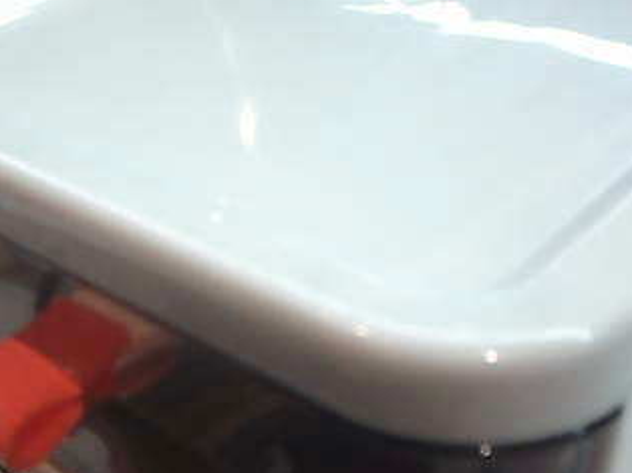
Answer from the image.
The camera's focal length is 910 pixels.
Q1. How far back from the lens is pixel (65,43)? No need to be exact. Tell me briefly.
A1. Approximately 5 inches.

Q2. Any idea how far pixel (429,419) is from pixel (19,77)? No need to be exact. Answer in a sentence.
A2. I get 3 inches.

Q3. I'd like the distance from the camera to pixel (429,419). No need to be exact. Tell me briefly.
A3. Looks like 3 inches.

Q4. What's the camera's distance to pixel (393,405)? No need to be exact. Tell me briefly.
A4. About 3 inches from the camera.

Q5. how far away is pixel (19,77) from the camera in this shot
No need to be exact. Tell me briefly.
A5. 5 inches, roughly.

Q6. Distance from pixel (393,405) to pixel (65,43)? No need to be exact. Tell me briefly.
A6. 3 inches

